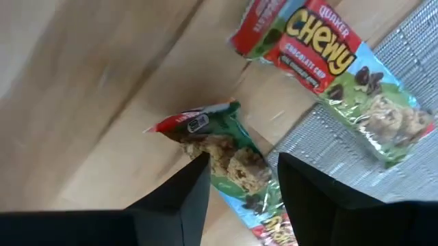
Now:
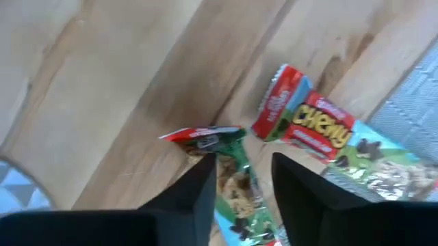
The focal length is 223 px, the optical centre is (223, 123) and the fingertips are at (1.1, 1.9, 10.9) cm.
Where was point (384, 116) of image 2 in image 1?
[390, 47]
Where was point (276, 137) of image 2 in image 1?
[261, 53]
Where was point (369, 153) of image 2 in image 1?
[368, 86]
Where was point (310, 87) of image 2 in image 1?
out of view
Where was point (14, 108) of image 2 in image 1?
out of view
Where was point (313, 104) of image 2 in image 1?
[314, 11]
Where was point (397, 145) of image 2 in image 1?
[398, 81]
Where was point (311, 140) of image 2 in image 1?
[304, 60]
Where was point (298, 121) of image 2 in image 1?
[292, 31]
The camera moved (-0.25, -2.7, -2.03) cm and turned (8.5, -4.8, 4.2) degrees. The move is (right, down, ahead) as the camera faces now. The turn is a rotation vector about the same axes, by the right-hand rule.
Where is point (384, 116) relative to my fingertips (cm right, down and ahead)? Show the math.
In image 1: (390, 47)
Lens distortion: small
Without the rotation = (390, 47) rotated by (-8.5, 4.8, -4.2) degrees = (408, 66)
Disparity in y = 66 − 116 = -50 px
Pixels from centre = 66 − 123 = -57 px
Depth = (focal length × move down − pixels from centre × move ahead) / disparity = (223 × (-2.7) − (-57) × (-2.03)) / (-50) = (-602.1 − 115.71) / (-50) = -717.81 / (-50) = 14.4 cm
Right of the camera ≈ 10.6 cm
Down from the camera ≈ -0.5 cm
From the fingertips = (right, down, depth) − fingertips = (10.6, -0.5, 14.4) − (1.1, 1.9, 10.9) = (9.5, -2.4, 3.5) cm
Between the fingers? no
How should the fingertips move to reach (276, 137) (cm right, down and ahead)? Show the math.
In image 1: (261, 53)
Lens distortion: small
Without the rotation = (261, 53) rotated by (-8.5, 4.8, -4.2) degrees = (275, 84)
Disparity in y = 84 − 137 = -53 px
Pixels from centre = 84 − 123 = -39 px
Depth = (focal length × move down − pixels from centre × move ahead) / disparity = (223 × (-2.7) − (-39) × (-2.03)) / (-53) = (-602.1 − 79.17) / (-53) = -681.27 / (-53) = 12.9 cm
Right of the camera = (x − centre x) × depth / focal length = (276 − 223) × 12.9 / 223 = 3.1 cm
Down from the camera = (y − centre y) × depth / focal length = (137 − 123) × 12.9 / 223 = 0.8 cm
From the fingertips = (right, down, depth) − fingertips = (3.1, 0.8, 12.9) − (1.1, 1.9, 10.9) = (2.0, -1.1, 2.0) cm
Between the fingers? no
